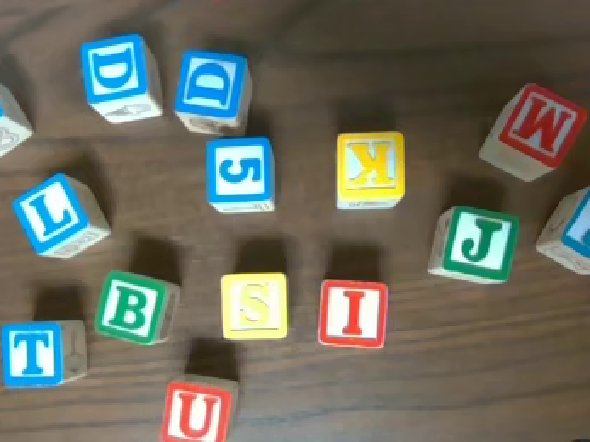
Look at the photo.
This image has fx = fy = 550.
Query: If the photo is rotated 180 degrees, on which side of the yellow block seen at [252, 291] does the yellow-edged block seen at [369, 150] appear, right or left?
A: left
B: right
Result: A
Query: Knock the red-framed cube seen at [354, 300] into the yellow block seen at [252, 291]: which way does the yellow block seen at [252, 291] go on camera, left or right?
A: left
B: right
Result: A
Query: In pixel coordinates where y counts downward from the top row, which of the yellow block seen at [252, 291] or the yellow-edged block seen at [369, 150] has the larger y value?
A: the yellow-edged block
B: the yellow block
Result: B
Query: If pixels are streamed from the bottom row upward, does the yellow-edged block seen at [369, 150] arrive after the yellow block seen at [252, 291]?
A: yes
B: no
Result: A
